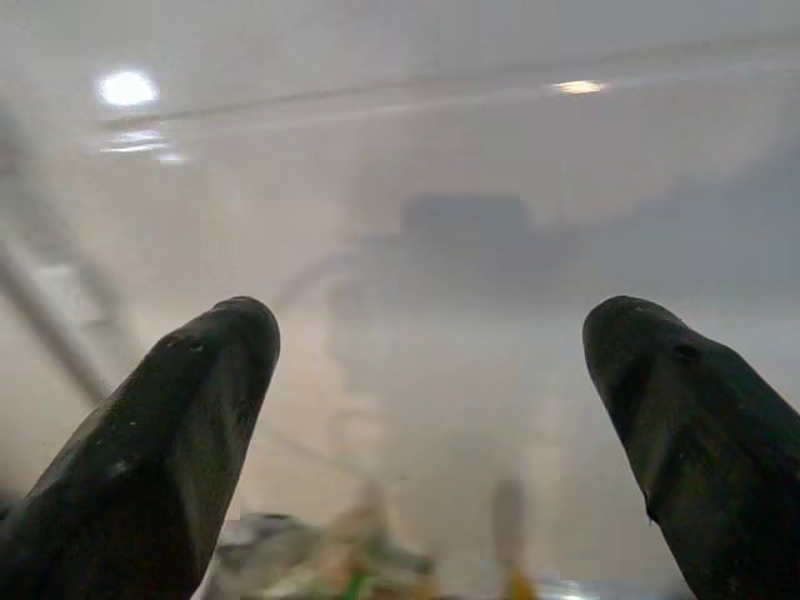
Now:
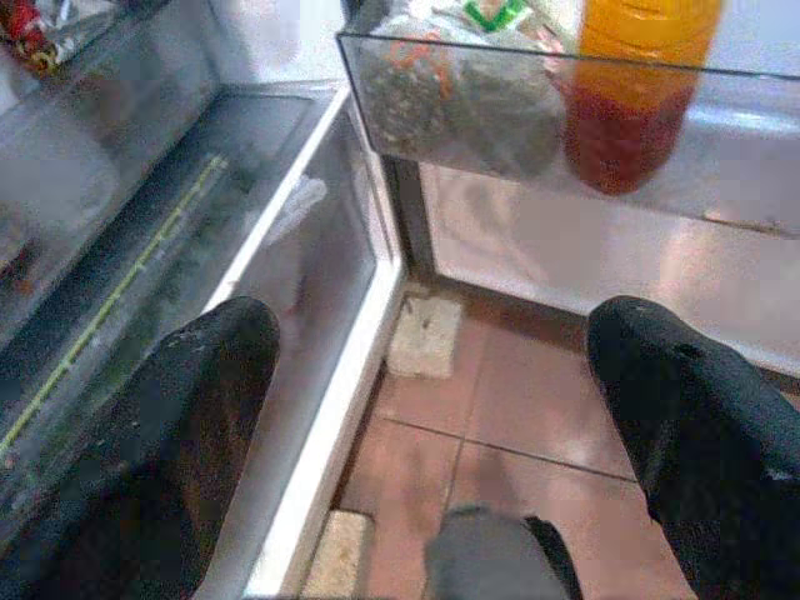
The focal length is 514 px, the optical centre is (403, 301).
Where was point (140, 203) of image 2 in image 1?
out of view
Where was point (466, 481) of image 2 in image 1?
out of view
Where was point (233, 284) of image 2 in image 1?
out of view
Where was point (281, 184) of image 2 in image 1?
out of view
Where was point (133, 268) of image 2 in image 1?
out of view
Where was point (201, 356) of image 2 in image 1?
on the gripper
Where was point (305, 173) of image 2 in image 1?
out of view
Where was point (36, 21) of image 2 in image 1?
out of view
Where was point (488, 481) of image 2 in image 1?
out of view
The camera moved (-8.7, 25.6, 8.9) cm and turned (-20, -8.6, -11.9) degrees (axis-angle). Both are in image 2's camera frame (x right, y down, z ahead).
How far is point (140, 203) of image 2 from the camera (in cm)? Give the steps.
In image 1: out of view, so can't triangulate
Depth by eye ≈ 43.5 cm
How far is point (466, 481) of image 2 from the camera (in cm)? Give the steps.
In image 1: out of view, so can't triangulate
Depth by eye ≈ 63.6 cm
